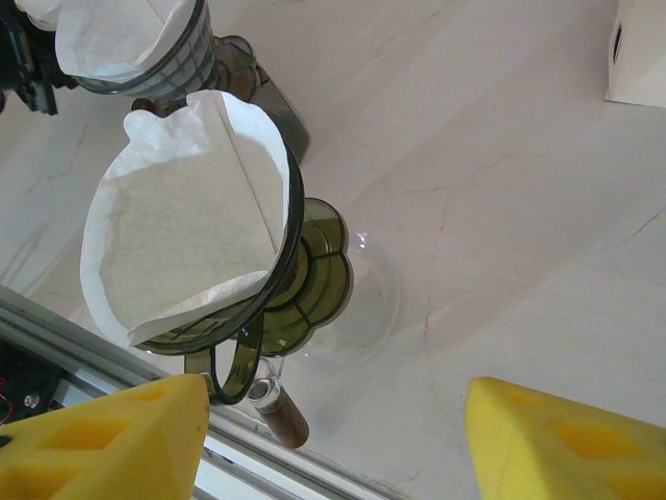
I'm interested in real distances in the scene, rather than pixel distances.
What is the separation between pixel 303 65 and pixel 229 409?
337mm

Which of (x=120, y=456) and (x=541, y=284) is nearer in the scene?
(x=120, y=456)

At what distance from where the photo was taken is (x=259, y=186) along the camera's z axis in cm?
19.0

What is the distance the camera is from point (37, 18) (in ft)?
0.951

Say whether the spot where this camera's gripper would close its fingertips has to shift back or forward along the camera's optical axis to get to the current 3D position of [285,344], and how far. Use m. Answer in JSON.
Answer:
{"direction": "forward", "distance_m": 0.119}

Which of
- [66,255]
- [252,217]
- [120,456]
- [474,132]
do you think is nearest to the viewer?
[120,456]

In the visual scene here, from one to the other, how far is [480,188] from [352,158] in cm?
11.4

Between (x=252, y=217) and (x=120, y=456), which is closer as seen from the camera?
(x=120, y=456)

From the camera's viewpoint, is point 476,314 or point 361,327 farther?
point 361,327

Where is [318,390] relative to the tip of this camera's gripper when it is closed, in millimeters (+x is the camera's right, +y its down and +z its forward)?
(-11, 76, 225)

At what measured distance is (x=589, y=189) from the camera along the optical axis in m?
0.292

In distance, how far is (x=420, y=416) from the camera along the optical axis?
0.947 feet

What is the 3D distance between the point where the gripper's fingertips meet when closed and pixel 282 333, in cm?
12.5

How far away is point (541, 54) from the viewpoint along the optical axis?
33.3 centimetres

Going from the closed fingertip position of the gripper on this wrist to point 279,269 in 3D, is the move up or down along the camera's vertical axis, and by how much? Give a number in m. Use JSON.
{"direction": "up", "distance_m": 0.027}

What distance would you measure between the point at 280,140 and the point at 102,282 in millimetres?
98

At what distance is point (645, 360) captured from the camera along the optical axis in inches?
9.98

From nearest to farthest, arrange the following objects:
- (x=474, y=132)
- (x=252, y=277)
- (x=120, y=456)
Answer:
(x=120, y=456), (x=252, y=277), (x=474, y=132)

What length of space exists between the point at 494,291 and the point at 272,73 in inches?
12.28

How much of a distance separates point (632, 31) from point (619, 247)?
0.482ft

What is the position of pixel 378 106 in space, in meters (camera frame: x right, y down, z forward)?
(0.043, -0.131, 0.373)

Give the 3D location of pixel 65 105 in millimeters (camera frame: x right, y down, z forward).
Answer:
(-357, -194, 544)

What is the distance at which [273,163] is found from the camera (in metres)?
0.165

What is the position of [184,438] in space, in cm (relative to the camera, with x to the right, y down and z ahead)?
(-2.9, 3.8, 8.2)

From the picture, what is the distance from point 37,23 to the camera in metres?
0.300

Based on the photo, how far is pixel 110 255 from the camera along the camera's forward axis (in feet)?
0.594

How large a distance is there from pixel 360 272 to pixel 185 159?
187 mm
